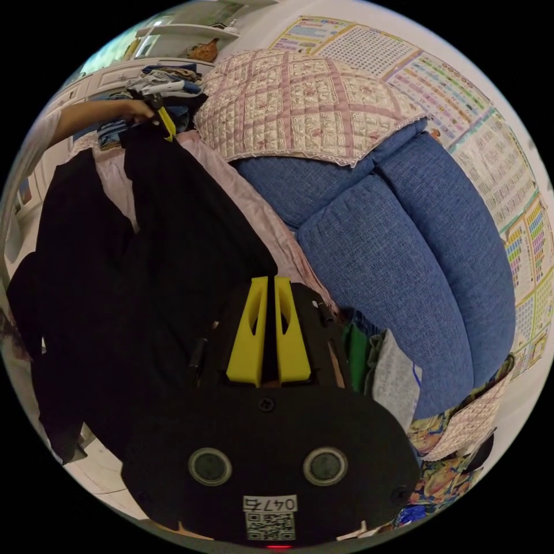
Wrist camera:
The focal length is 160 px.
[request] What's the distance from my viewpoint to the spot at pixel (363, 258)? Answer in metres. No need to be exact.
[reply] about 0.39 m
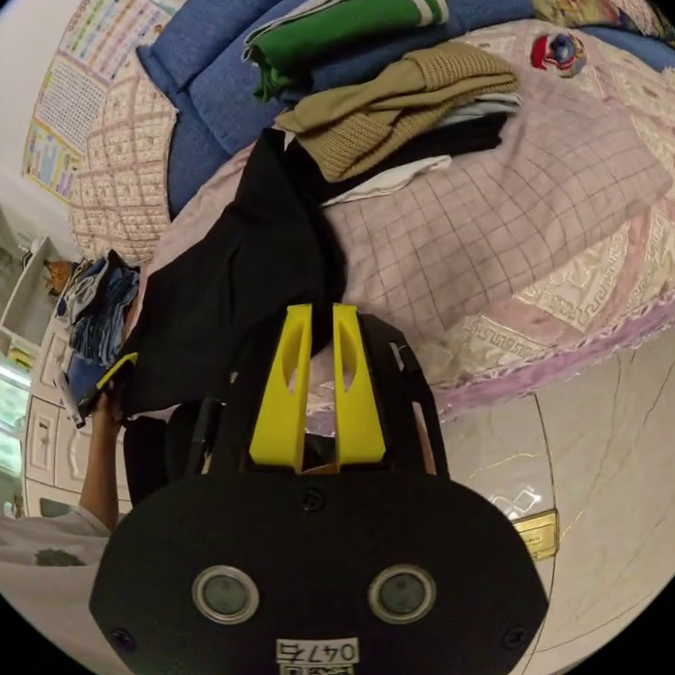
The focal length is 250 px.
[request] What's the distance from my viewpoint to the spot at pixel (147, 240)? Answer in metres. No need to be exact.
[reply] about 0.83 m
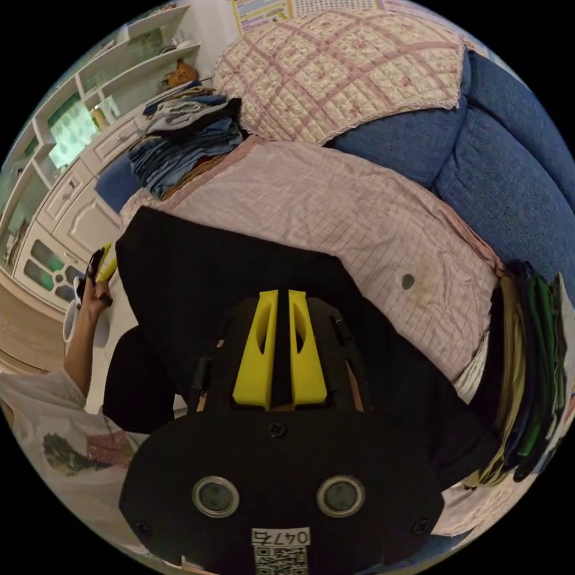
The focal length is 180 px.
[request] What's the distance from my viewpoint to the spot at pixel (447, 257)? Answer in metres. No need to be exact.
[reply] about 0.30 m
